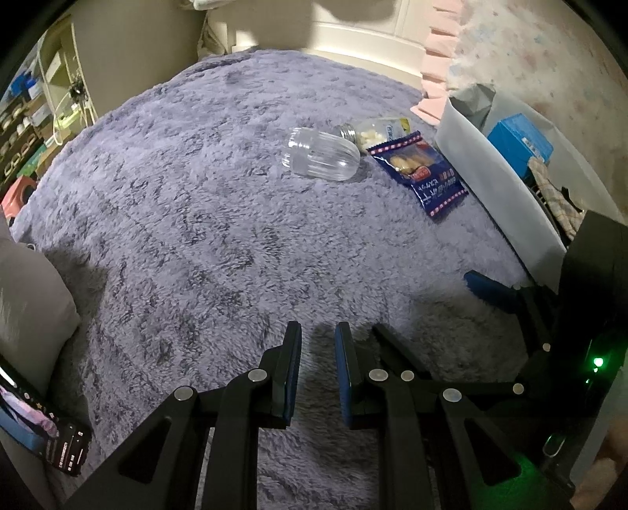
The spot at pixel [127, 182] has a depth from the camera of 7.1 inches.
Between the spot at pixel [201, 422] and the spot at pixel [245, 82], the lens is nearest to the spot at pixel [201, 422].
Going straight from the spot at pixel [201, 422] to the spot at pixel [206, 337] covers 2.9 inches.
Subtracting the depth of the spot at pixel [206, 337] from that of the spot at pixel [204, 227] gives 1.4 inches.
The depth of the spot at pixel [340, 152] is 7.2 inches.
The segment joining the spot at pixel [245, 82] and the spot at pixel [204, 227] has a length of 10.9 inches.
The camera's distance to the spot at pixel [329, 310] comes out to 5.7 inches.
